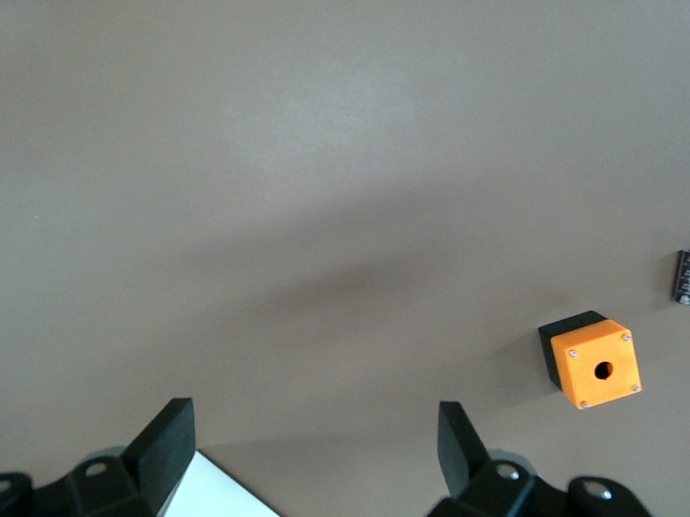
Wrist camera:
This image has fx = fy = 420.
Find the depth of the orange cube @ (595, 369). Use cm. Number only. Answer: 46.8
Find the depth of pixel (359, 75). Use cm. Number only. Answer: 43.4
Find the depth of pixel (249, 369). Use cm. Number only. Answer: 50.5
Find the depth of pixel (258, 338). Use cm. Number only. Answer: 49.6
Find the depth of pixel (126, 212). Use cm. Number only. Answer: 45.9
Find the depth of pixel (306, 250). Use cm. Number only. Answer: 47.4
